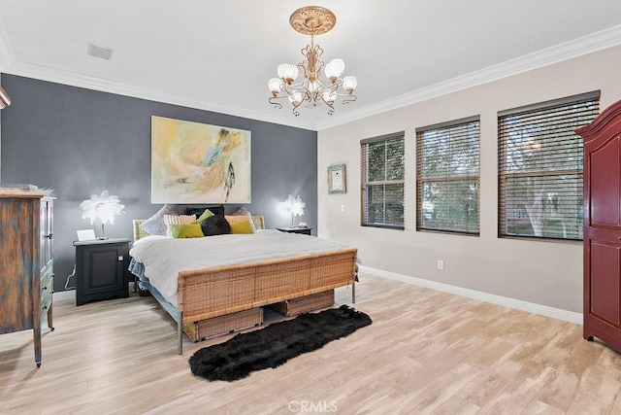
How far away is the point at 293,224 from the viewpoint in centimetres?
609

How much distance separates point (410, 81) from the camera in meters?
4.12

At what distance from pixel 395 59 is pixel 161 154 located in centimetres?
338

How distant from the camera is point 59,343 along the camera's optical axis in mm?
2695

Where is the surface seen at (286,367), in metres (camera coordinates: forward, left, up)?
(2.32, 0.17, -1.17)

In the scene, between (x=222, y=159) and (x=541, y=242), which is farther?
(x=222, y=159)

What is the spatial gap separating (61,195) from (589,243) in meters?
5.61

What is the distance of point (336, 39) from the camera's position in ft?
10.0

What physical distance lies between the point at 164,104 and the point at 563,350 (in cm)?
537

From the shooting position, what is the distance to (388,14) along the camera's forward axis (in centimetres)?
264

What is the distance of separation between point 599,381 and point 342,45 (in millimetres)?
3383

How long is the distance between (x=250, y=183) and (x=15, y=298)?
3.59m

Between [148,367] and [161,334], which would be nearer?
[148,367]

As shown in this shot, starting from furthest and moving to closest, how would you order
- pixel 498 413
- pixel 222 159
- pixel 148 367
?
pixel 222 159 > pixel 148 367 > pixel 498 413

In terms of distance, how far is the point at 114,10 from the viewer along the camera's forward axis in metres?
2.61

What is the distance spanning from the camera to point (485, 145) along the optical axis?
3.86m

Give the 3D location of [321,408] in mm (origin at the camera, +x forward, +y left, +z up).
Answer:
(1865, -66, -1179)

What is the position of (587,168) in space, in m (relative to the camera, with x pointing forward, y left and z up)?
(2.73, -2.38, 0.33)

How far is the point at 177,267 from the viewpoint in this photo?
2611mm

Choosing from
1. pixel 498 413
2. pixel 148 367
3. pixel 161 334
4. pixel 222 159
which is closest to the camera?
pixel 498 413

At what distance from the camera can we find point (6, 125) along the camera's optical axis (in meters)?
3.58

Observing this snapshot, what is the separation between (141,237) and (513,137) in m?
4.87

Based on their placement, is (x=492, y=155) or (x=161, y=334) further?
(x=492, y=155)
